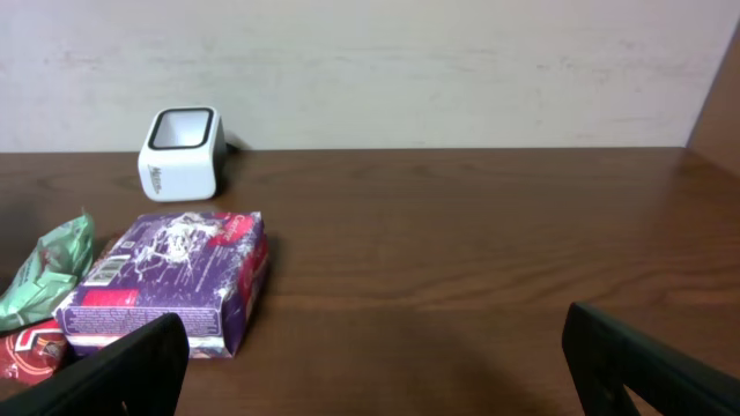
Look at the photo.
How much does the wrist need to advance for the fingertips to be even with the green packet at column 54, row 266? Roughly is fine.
That'd be 19 centimetres.
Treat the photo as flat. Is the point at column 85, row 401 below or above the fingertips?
The point at column 85, row 401 appears below the fingertips in the photo.
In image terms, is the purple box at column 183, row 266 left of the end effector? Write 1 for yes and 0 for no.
1
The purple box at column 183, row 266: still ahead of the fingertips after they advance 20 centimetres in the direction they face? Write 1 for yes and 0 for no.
0
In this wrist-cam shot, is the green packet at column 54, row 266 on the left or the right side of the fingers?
Easy: left.
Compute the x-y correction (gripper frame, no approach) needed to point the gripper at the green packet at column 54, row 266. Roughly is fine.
Go 26 centimetres to the left and 10 centimetres down.
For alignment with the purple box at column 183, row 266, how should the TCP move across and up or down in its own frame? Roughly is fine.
The sideways and vertical offset from the gripper's axis to the purple box at column 183, row 266 is 14 centimetres to the left and 8 centimetres down.
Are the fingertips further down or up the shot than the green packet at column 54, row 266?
In the shot, the fingertips appear further down.
